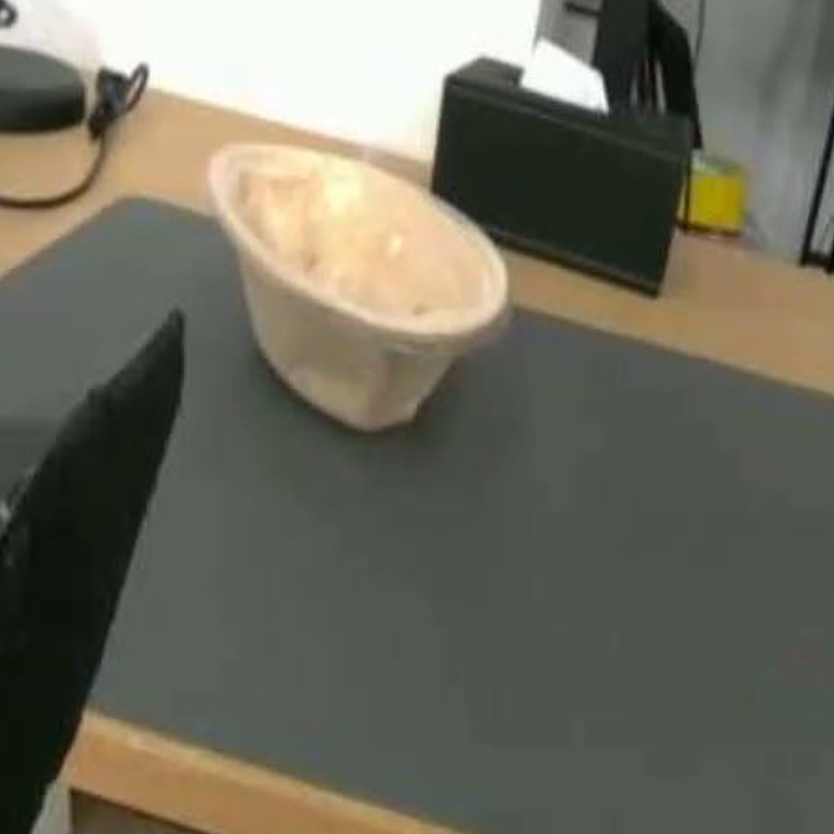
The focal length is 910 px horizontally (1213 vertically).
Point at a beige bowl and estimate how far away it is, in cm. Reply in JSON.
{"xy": [427, 273], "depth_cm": 53.1}
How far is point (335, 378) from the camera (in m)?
0.450
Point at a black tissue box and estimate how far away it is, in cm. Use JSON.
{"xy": [566, 183], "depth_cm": 72.2}
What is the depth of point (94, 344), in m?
0.487
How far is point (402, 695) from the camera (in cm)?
34.0
